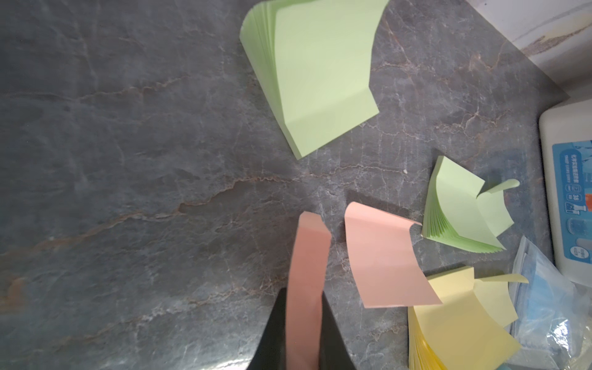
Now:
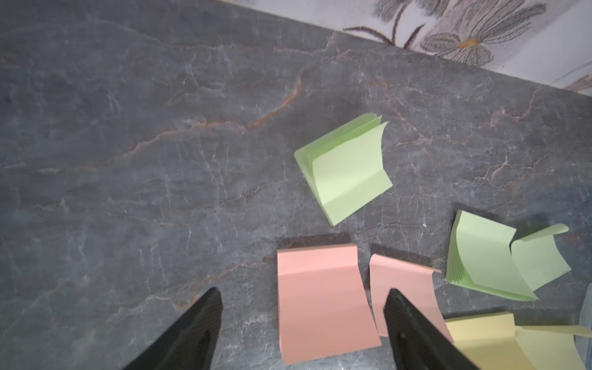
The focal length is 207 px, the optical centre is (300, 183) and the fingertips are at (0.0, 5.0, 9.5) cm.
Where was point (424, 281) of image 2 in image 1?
[402, 237]
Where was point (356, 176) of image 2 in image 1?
[335, 90]
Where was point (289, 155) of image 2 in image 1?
[231, 35]
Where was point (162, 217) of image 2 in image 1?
out of view
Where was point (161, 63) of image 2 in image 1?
out of view
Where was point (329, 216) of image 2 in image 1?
[296, 144]
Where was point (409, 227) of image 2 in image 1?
[390, 172]
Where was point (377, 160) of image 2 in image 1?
[364, 71]
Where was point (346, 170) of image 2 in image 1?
[326, 71]
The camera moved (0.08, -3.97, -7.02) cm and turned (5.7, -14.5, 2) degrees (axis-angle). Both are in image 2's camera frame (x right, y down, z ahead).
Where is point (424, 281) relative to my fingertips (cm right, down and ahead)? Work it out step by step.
Same point in image 1: (402, 237)
Lens distortion: small
With the camera's turn undone = (402, 237) rotated by (-5.7, 14.5, -2) degrees = (487, 267)
Parallax in x = 487 - 424 = 63 px
Pixels from centre = 487 - 300 = 187 px
Depth = (focal length * move right - pixels from centre * move ahead) / parallax = (207 * 0.08 - 187 * (-7.02)) / 63 = (16.56 - (-1312.74)) / 63 = 1329.3 / 63 = 21.1 cm
Right of the camera ≈ 12.7 cm
Down from the camera ≈ 9.4 cm
Offset = (right, down, depth) - fingertips = (12.7, 9.4, 21.1) - (0.0, 5.0, 9.5) = (12.7, 4.4, 11.6) cm
Would the fingertips close on that exact spot? no
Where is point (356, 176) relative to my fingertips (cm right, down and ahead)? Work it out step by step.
Same point in image 1: (335, 90)
Lens distortion: small
With the camera's turn undone = (335, 90) rotated by (-5.7, 14.5, -2) degrees = (387, 106)
Parallax in y = 106 - 176 = -70 px
Pixels from centre = 106 - 183 = -77 px
Depth = (focal length * move down - pixels from centre * move ahead) / parallax = (207 * (-3.97) - (-77) * (-7.02)) / (-70) = (-821.79 - 540.54) / (-70) = -1362.33 / (-70) = 19.5 cm
Right of the camera = (x - centre x) * depth / focal length = (356 - 300) * 19.5 / 207 = 5.3 cm
Down from the camera = (y - centre y) * depth / focal length = (176 - 183) * 19.5 / 207 = -0.7 cm
Offset = (right, down, depth) - fingertips = (5.3, -0.7, 19.5) - (0.0, 5.0, 9.5) = (5.3, -5.7, 10.0) cm
Would the fingertips close on that exact spot? no
